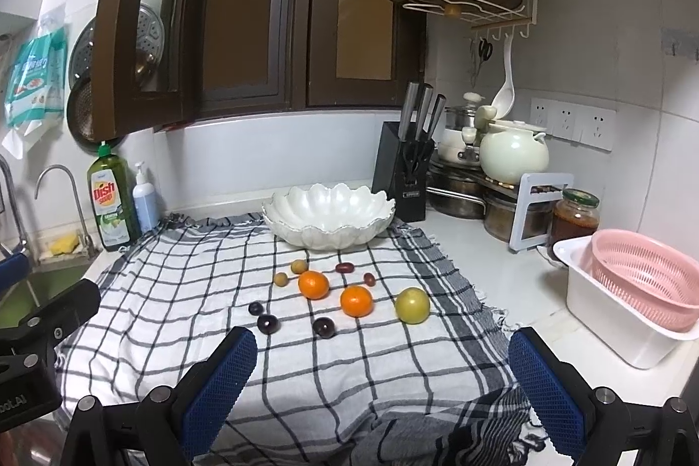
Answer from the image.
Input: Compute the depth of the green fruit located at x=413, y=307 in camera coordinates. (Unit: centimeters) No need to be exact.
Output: Maybe 40 cm.
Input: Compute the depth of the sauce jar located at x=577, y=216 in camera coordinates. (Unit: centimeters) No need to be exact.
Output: Maybe 52 cm.
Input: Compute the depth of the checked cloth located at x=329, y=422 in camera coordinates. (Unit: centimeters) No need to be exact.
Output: Maybe 29 cm.
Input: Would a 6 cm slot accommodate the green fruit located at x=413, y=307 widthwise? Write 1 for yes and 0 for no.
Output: 1
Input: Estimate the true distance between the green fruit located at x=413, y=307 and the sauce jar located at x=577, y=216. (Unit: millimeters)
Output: Estimated: 387 mm.
